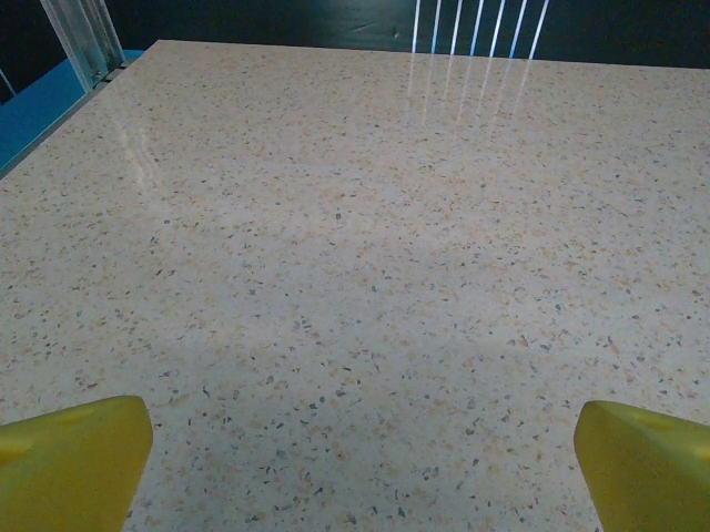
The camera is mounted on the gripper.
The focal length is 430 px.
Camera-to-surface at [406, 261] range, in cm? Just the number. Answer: 22.9
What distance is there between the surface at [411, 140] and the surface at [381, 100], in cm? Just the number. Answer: 6.3
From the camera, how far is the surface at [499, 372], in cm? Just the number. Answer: 18.5
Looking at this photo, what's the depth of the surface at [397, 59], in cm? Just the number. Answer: 40.2
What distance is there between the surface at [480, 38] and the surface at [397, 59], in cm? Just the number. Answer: 8.0
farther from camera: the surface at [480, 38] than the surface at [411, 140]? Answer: Yes
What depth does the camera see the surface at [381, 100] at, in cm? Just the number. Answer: 34.9
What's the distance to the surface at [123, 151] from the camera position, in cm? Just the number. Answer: 29.8
